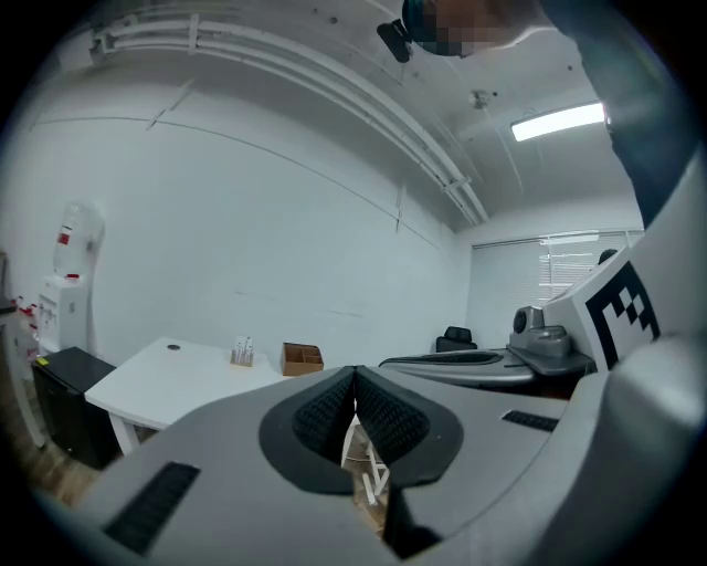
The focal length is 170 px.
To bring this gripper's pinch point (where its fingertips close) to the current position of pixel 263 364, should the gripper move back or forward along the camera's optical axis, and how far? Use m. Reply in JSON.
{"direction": "forward", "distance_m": 0.642}

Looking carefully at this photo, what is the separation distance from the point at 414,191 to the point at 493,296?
175.5cm

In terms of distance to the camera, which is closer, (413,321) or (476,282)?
(413,321)

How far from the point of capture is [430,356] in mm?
133

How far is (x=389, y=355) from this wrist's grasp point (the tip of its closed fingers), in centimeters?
173.3

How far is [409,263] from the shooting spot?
1.828 m

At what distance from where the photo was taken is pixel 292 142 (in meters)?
1.121

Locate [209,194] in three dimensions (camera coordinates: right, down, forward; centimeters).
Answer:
(-96.5, -59.9, 83.0)

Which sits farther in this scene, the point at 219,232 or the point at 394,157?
the point at 394,157

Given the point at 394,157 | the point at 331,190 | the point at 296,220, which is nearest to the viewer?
the point at 296,220

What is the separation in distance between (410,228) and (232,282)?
5.997 feet

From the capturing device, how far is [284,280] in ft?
3.690

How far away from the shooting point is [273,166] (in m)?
1.054

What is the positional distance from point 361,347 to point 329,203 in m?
1.293

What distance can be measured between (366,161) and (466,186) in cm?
121.5

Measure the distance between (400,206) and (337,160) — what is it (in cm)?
84.1

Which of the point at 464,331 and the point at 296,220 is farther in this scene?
the point at 464,331

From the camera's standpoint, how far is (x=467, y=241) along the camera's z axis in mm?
2271

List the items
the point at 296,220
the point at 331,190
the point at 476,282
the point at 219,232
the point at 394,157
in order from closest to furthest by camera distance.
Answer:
1. the point at 219,232
2. the point at 296,220
3. the point at 331,190
4. the point at 394,157
5. the point at 476,282

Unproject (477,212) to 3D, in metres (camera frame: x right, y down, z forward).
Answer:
(1.858, -1.058, 2.053)

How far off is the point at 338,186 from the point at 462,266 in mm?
2108

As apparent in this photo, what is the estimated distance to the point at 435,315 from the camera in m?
2.117

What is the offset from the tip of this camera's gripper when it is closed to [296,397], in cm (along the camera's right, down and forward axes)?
(-3.4, -0.2, -4.5)

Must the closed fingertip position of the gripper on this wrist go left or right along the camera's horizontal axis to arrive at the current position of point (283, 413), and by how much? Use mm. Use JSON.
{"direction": "left", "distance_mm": 36}

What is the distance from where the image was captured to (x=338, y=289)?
135.1 cm

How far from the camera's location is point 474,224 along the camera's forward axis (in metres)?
2.213

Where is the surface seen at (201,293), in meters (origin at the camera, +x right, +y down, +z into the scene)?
(-0.950, 0.064, 0.830)
